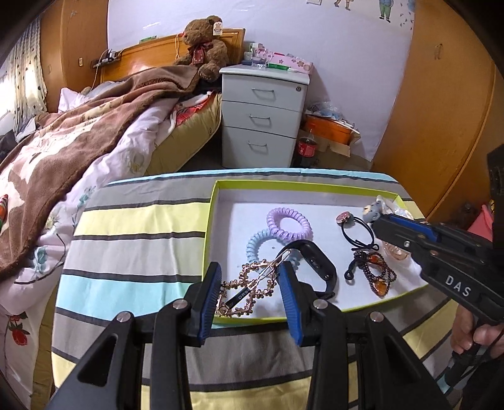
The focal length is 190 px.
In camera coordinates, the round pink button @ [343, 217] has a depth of twenty-two centimetres.
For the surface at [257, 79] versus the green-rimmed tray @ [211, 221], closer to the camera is the green-rimmed tray @ [211, 221].
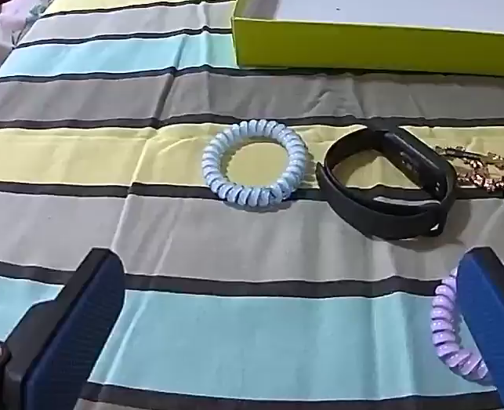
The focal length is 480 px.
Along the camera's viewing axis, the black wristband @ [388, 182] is twenty-three centimetres out.
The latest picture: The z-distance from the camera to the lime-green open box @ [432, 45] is twenty-six centimetres.
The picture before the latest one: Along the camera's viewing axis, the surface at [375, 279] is seventeen centimetres out.
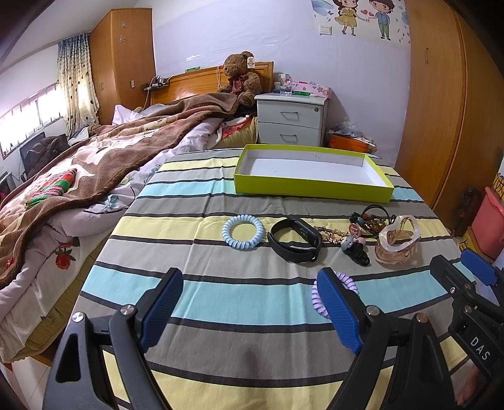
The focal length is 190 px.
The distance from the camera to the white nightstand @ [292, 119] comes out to ninety-eight centimetres.
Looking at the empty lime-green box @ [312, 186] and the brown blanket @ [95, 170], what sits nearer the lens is the empty lime-green box.
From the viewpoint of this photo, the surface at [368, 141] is one hundred eleven centimetres away.
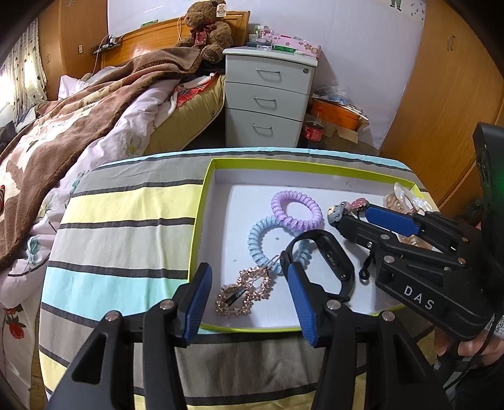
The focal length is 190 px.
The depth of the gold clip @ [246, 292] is fourteen centimetres.
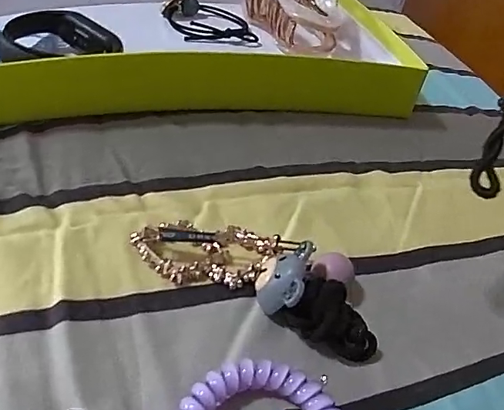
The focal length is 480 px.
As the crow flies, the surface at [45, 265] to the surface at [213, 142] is nine centimetres.
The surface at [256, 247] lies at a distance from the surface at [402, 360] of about six centimetres.
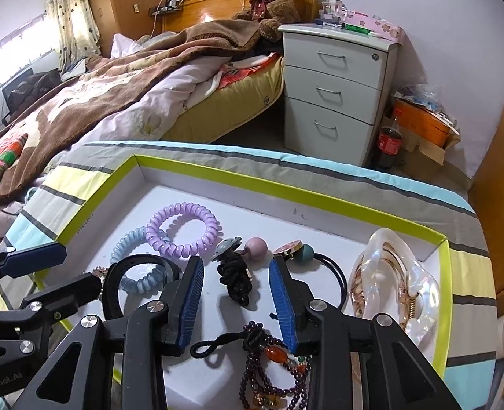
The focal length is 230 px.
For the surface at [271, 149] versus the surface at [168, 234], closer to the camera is the surface at [168, 234].
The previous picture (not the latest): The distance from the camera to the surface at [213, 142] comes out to twenty-one centimetres.
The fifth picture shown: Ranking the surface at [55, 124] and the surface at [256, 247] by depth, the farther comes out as the surface at [55, 124].
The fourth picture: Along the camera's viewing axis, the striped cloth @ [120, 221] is seventeen centimetres out.
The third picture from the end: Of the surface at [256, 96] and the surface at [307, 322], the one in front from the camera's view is the surface at [307, 322].
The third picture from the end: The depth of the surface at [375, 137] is one hundred eleven centimetres.
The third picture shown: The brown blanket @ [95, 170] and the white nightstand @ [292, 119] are one hundred three centimetres apart.
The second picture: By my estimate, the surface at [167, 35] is thirty-four centimetres from the camera.
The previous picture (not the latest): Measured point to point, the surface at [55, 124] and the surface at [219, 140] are seven centimetres apart.
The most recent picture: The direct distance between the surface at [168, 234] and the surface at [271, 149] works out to ninety-four centimetres.
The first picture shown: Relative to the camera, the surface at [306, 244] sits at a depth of eighteen centimetres.
